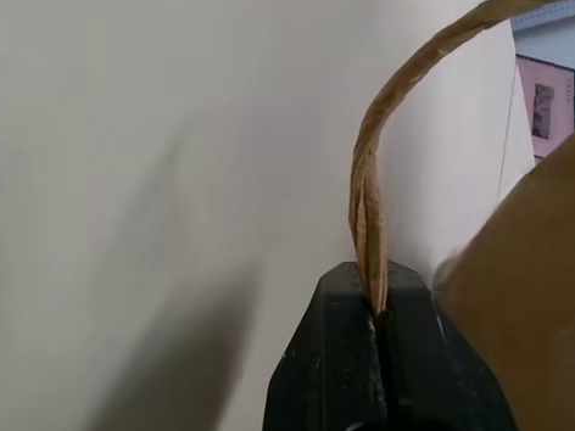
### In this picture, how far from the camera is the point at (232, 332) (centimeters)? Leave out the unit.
13.3

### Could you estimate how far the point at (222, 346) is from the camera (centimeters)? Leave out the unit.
12.9

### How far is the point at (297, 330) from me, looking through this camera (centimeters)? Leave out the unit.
7.2

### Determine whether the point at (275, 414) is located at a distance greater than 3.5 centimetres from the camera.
Yep

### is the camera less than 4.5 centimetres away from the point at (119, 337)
Nope

